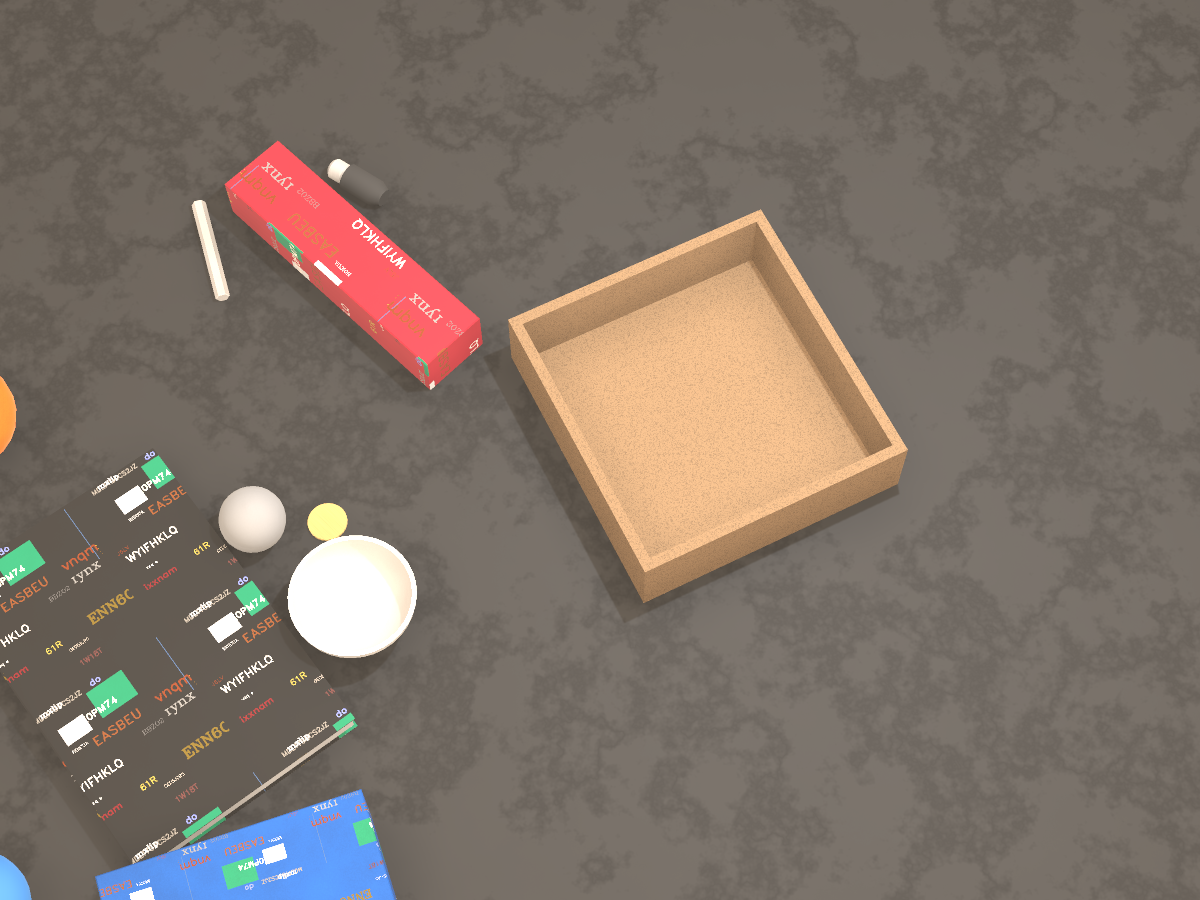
**Any idea how far the bowl seen at (352, 596) is from the ball seen at (252, 519)?**
8 centimetres.

**Checking: how far is the bin seen at (705, 404) from the spot at (460, 361)?**
17 centimetres.

**Checking: how far is the ball seen at (252, 519) from my camera right now?**
137 centimetres.

**The spot at (1037, 501) to the spot at (92, 710), how far?**
62 centimetres.

**how far between the spot at (126, 301) and the spot at (770, 187)**
45 centimetres.

**Would you say the bin seen at (705, 404) lies more than 200 centimetres from where the camera is? Write 1 for yes and 0 for no.**
0

